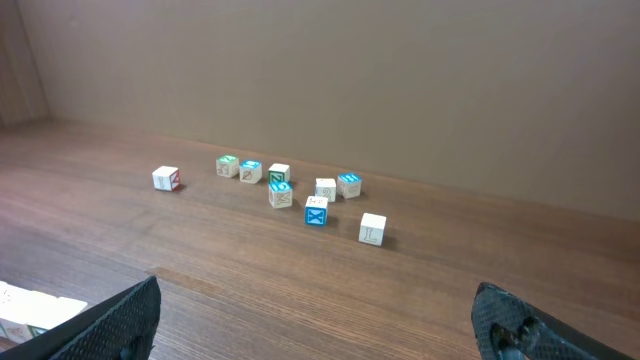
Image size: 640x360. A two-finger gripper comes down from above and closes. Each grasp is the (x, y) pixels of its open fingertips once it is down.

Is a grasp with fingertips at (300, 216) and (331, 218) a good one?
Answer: Yes

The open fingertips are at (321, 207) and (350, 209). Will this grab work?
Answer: No

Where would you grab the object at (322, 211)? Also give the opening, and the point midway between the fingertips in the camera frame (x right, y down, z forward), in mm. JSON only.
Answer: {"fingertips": [[299, 214], [333, 216]], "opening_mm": 50, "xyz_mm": [-1, 53, 474]}

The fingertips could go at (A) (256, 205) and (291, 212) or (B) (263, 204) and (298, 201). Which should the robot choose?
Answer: B

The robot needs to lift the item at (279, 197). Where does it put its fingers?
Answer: [[265, 195], [298, 201]]

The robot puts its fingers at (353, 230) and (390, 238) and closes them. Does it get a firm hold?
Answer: Yes

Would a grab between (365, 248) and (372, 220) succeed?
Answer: Yes

